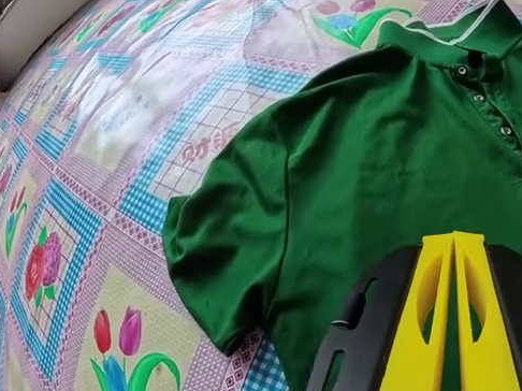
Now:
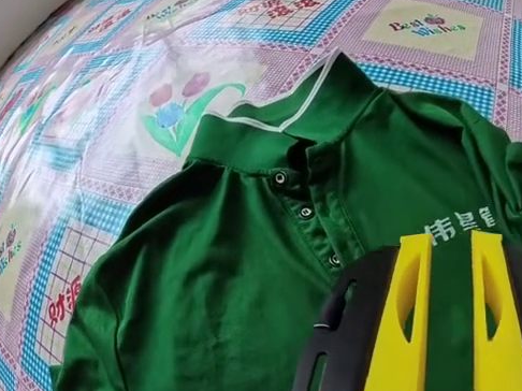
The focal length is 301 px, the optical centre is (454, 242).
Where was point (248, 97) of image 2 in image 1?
[418, 18]
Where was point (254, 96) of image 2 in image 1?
[421, 19]
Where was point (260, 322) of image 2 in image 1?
[444, 161]
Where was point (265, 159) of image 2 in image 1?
[446, 57]
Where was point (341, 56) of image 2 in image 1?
[500, 2]
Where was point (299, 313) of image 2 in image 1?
[477, 160]
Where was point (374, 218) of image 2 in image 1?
out of view
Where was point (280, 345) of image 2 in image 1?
[461, 179]
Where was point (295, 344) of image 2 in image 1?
[474, 180]
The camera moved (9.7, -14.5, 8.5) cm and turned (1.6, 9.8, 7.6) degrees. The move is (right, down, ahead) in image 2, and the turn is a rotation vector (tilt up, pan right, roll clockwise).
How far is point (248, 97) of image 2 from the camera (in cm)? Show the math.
Match in image 1: (418, 18)
Lens distortion: too large to triangulate
Estimated depth ≈ 32.5 cm
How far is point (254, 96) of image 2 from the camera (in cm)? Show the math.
Match in image 1: (421, 19)
Lens distortion: too large to triangulate
Estimated depth ≈ 32.8 cm
